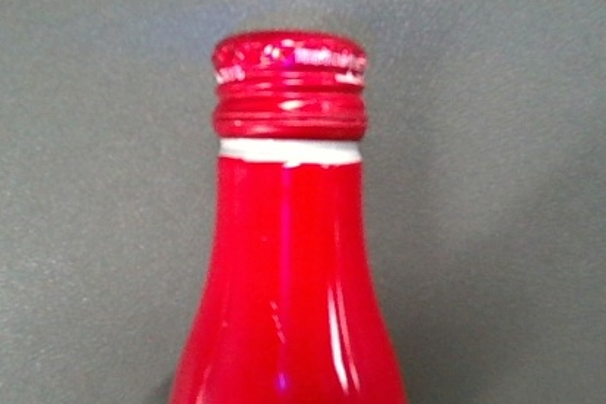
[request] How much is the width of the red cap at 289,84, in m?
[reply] 0.018
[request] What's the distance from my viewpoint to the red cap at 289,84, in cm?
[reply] 9.8
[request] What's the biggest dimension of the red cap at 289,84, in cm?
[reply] 2.6
